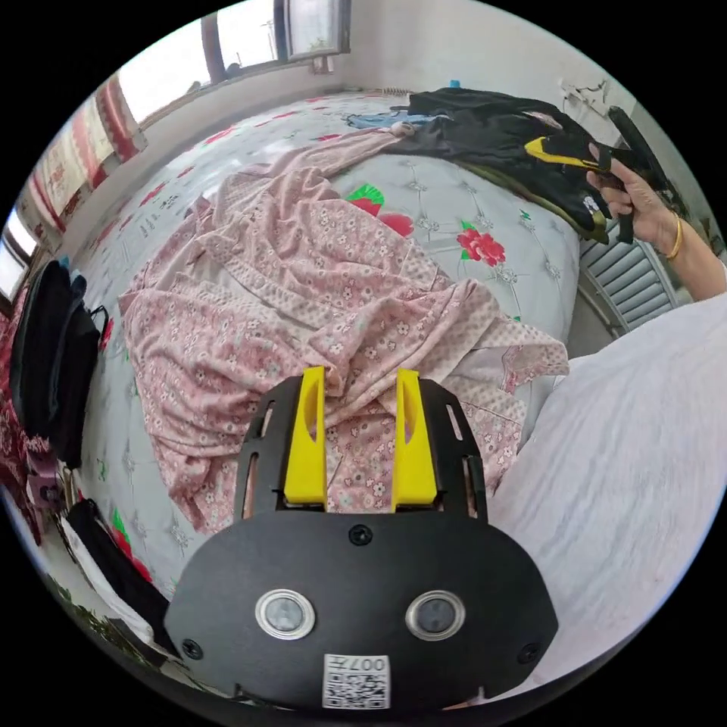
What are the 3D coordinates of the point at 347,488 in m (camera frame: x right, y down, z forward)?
(-0.022, 0.126, 0.210)

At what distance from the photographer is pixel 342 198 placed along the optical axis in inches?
11.87

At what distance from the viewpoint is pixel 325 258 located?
26.4 centimetres

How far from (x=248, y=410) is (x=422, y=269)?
0.27 meters

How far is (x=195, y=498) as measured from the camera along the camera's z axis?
0.667 ft

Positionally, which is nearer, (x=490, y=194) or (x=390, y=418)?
(x=390, y=418)

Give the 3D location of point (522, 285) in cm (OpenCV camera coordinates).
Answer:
(22.7, -12.5, 25.1)

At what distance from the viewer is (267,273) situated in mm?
262

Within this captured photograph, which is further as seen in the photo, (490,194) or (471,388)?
(490,194)

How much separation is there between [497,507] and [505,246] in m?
0.38

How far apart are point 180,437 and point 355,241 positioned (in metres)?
0.36

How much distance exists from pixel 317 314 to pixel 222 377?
0.437 feet

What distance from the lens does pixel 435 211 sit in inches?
11.54

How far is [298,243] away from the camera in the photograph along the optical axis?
27.2cm

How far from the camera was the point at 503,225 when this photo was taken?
290 mm

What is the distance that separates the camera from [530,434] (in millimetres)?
207

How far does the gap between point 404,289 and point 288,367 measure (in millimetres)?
158

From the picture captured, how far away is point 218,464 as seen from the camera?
224mm

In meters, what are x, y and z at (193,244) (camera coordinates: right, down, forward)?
(-0.337, -0.245, 0.286)

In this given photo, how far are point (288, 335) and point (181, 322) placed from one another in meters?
0.20

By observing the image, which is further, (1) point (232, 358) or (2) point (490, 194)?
(2) point (490, 194)
